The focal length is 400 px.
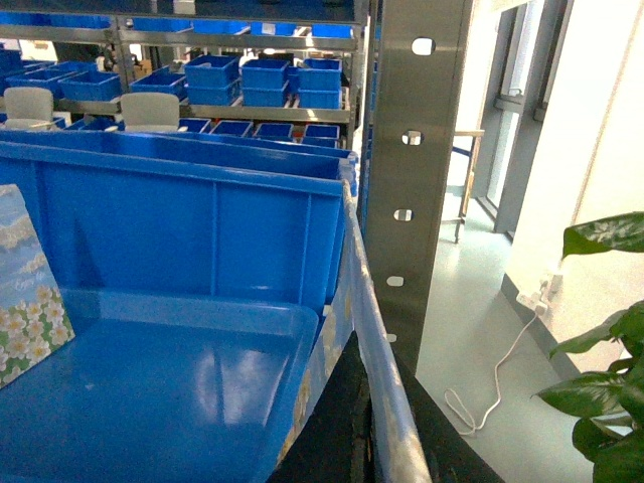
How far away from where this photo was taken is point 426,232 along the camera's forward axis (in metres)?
0.265

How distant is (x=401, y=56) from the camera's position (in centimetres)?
22.1

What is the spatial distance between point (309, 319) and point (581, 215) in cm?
135.0

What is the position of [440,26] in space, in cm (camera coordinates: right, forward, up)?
(5.9, 21.4, 12.0)

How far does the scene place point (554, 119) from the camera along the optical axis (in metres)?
1.575

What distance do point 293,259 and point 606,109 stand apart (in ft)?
4.331

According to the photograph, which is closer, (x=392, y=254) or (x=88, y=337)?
(x=392, y=254)

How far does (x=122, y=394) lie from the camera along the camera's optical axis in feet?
1.104

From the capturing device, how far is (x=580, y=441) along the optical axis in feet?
3.190

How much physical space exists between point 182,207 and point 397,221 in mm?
262

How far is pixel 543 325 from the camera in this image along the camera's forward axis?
5.453ft

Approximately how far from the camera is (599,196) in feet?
4.317

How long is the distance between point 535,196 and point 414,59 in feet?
5.645

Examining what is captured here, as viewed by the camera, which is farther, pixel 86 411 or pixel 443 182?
pixel 86 411

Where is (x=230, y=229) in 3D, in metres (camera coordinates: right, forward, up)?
(-0.106, 0.437, 0.024)

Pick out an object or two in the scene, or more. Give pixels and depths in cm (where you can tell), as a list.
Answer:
- floor cable (492, 401)
- plant (581, 395): 90.1 cm
- bag (24, 301): 35.1 cm

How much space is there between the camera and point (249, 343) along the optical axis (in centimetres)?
42.2

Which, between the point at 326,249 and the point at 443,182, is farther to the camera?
the point at 326,249
